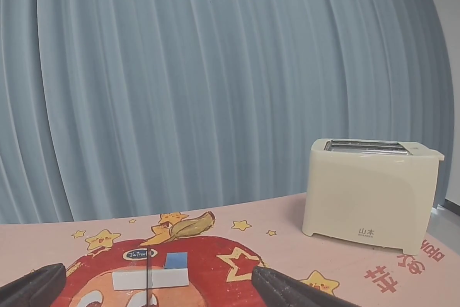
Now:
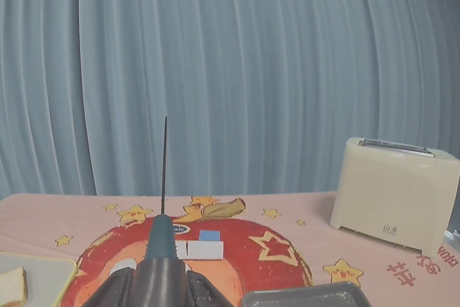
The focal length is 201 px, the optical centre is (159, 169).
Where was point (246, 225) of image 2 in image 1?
[214, 243]
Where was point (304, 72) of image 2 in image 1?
[268, 72]
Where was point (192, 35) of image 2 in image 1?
[153, 46]
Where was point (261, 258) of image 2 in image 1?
[229, 279]
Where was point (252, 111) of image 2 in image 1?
[219, 117]
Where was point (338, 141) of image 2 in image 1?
[308, 137]
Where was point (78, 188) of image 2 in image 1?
[53, 211]
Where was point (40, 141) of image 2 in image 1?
[10, 165]
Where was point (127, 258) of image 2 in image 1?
[93, 290]
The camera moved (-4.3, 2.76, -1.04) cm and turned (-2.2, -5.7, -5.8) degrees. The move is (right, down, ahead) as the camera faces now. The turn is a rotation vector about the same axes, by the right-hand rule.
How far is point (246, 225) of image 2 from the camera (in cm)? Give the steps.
In image 1: (214, 243)
Lens distortion: too large to triangulate
Estimated depth ≈ 36.5 cm
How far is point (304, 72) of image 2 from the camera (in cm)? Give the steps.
In image 1: (268, 72)
Lens distortion: too large to triangulate
Estimated depth ≈ 77.6 cm
